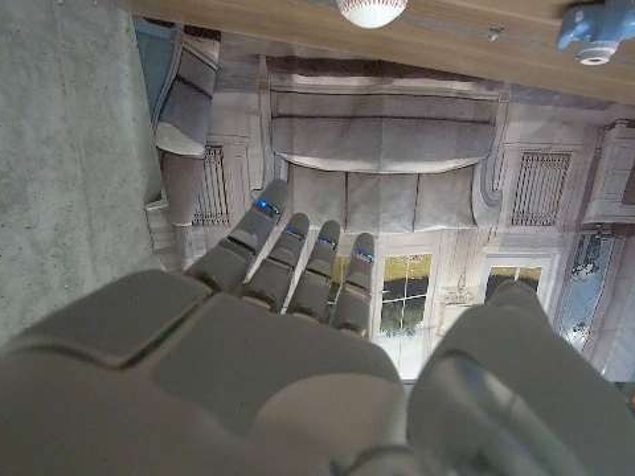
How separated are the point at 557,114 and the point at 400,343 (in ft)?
2.41

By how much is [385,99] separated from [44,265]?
2.336 ft

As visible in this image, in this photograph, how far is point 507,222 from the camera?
0.78 metres

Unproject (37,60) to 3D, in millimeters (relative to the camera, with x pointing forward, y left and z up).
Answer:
(463, 378, 225)

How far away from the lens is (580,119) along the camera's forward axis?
2.338ft

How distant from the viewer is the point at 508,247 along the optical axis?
2.630 feet

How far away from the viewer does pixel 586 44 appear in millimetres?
299

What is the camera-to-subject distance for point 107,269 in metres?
0.67

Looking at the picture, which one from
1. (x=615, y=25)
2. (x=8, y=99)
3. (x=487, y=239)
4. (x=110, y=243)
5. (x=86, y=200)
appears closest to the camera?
(x=615, y=25)

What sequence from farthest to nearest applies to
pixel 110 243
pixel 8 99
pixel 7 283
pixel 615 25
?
pixel 110 243
pixel 7 283
pixel 8 99
pixel 615 25

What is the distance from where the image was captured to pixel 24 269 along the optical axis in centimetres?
49.6

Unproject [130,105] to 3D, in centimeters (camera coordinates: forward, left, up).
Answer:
(65.2, 36.9, 24.6)

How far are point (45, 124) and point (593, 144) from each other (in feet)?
3.86

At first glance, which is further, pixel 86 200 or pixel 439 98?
pixel 439 98

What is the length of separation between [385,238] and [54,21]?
0.69 meters

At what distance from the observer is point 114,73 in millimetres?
597

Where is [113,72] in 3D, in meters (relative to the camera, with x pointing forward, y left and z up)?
(0.594, 0.364, 0.277)

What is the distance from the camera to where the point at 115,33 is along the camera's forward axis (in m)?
0.59

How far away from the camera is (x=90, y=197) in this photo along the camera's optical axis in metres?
0.60

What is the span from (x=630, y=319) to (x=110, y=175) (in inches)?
57.90

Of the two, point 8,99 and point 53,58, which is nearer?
point 8,99

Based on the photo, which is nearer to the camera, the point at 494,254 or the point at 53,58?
the point at 53,58

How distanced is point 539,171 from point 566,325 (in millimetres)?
499
